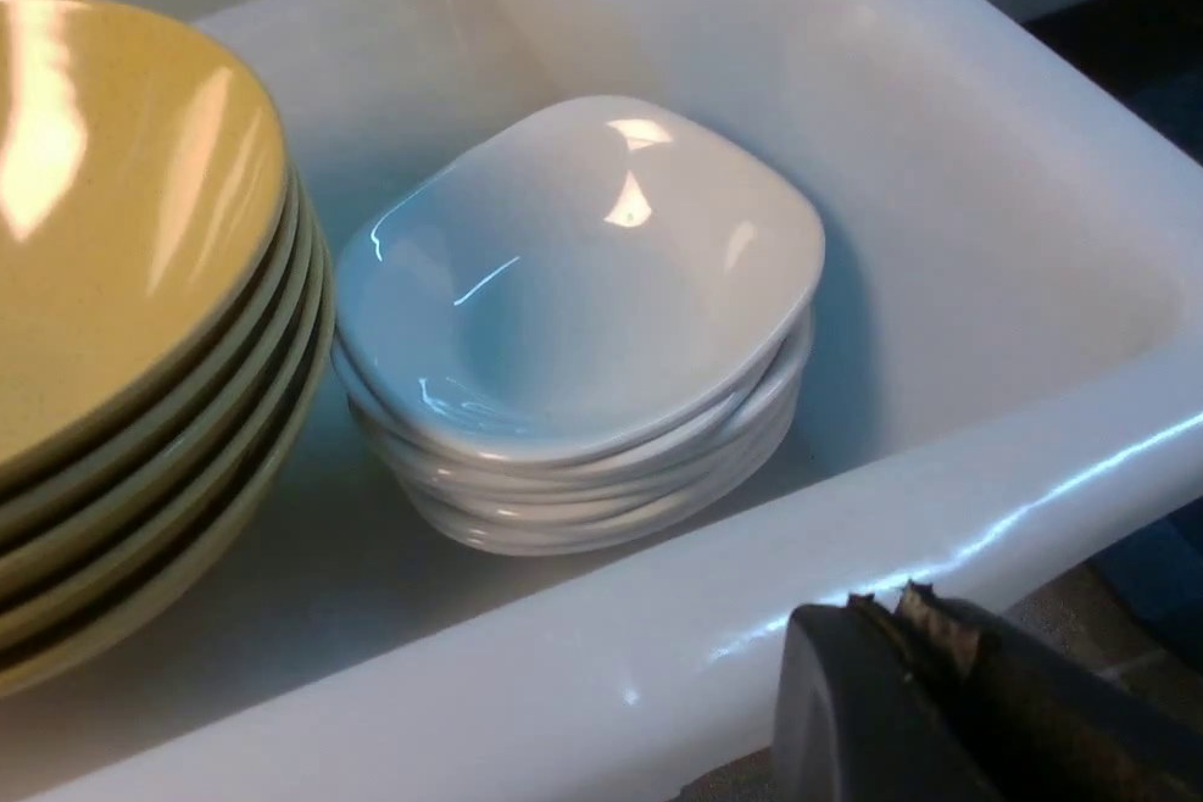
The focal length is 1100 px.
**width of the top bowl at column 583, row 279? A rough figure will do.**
126 millimeters

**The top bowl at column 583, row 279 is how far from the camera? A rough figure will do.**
331 millimeters

